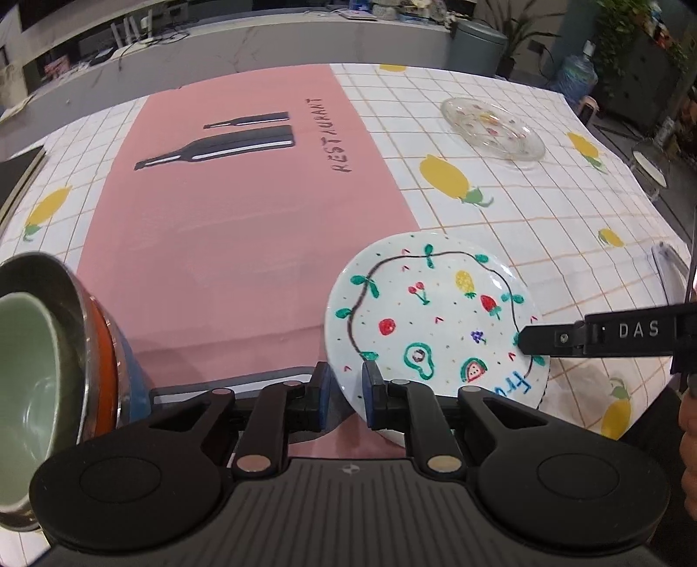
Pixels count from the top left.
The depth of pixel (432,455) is 6.2 cm.
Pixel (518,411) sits 7.8 cm from the camera.
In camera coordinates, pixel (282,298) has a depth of 21.3 cm.
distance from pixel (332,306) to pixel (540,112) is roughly 57.4 cm
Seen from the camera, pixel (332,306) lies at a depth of 18.4 cm.
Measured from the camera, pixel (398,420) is 10.1 cm away.
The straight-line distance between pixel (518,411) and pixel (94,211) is 36.1 cm.
